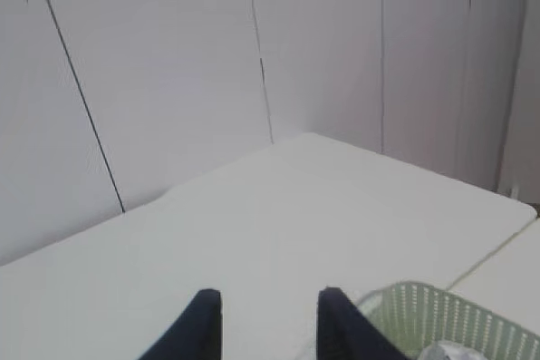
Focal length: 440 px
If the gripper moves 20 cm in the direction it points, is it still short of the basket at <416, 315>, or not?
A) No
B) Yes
B)
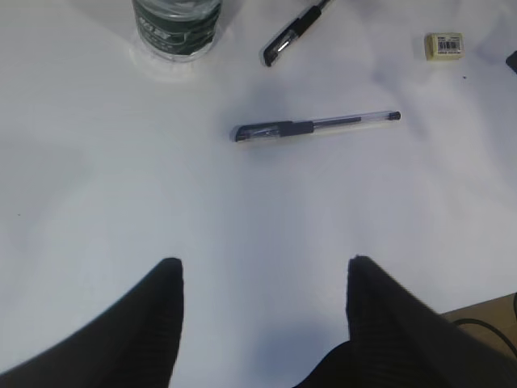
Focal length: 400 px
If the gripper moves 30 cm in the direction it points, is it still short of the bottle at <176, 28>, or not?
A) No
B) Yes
A)
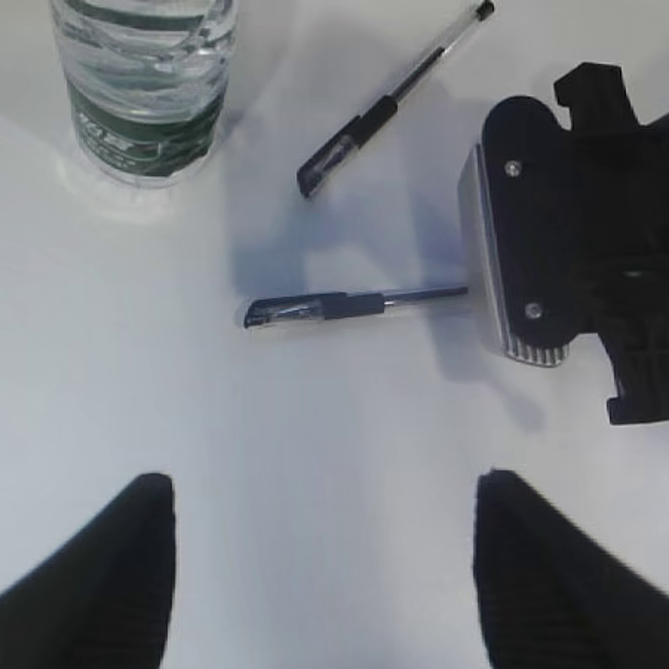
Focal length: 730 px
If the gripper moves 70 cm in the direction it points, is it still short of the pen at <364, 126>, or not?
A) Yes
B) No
B)
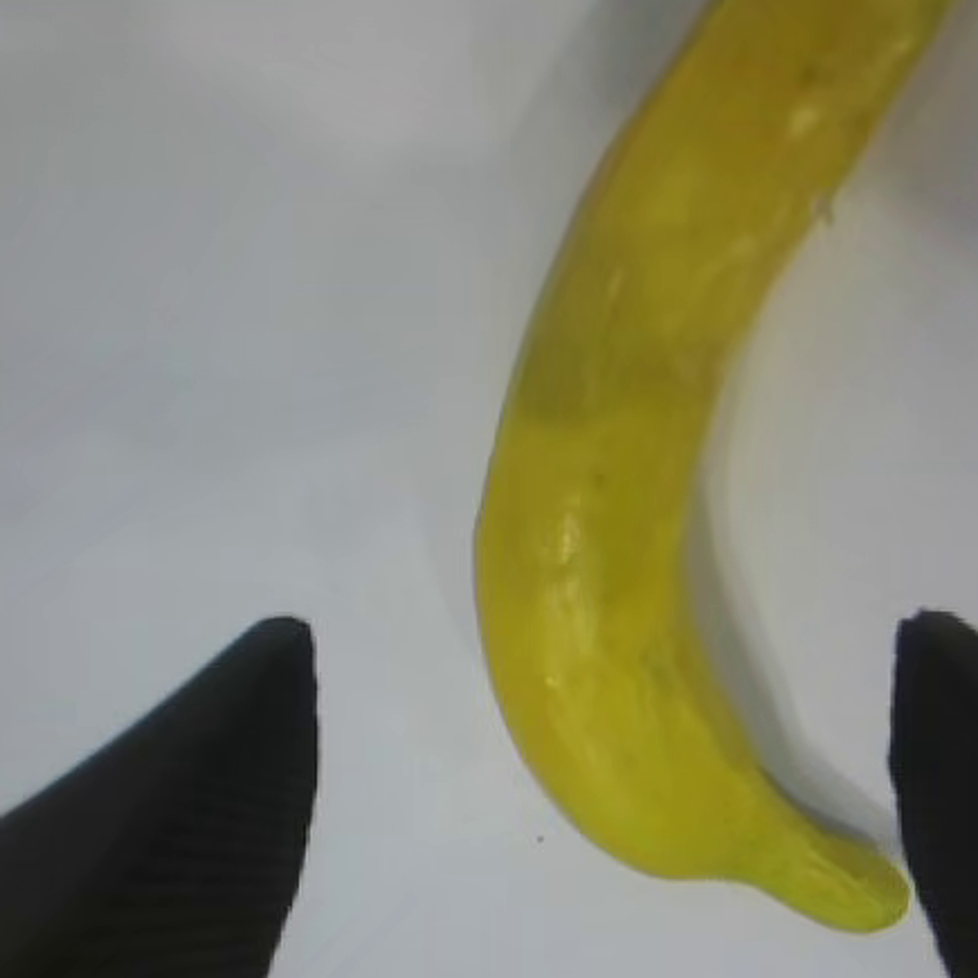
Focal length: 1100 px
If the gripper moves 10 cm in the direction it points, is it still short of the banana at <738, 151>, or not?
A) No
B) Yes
A)
